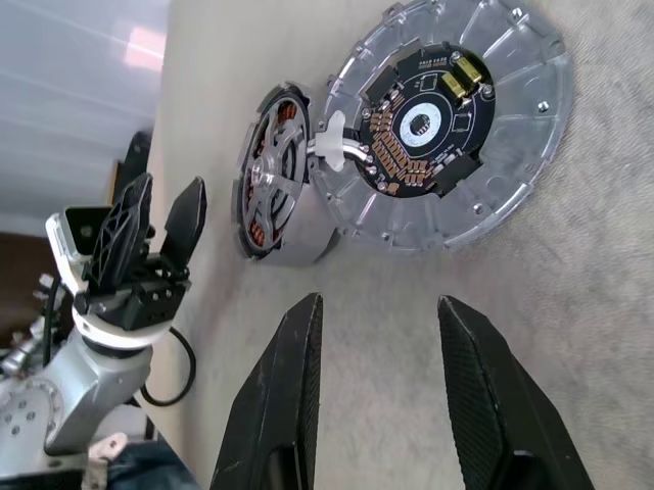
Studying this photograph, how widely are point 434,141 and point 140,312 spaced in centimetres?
21.6

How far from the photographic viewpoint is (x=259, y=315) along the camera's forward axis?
25.4 cm

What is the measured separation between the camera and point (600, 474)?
9.6cm

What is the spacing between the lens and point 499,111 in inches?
4.74

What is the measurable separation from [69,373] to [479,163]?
0.938ft

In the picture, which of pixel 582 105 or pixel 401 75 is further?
pixel 401 75

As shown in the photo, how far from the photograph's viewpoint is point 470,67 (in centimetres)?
12.6

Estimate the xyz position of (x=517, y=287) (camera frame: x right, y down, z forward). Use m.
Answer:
(0.058, 0.012, 0.119)

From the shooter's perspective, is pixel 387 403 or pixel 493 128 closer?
pixel 493 128

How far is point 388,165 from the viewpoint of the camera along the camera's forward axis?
150 mm

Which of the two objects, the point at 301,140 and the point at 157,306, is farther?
the point at 157,306

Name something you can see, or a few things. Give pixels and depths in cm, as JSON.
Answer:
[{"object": "spoked rotor", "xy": [268, 186], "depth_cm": 21.1}]

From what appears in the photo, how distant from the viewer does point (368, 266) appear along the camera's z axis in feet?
0.564

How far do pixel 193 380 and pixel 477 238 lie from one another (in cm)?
27.7

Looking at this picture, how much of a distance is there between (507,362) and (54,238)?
277 millimetres

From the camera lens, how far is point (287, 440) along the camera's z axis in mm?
59

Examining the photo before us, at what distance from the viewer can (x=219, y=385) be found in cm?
28.6

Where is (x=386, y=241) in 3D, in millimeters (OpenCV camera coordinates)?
(24, -2, 150)
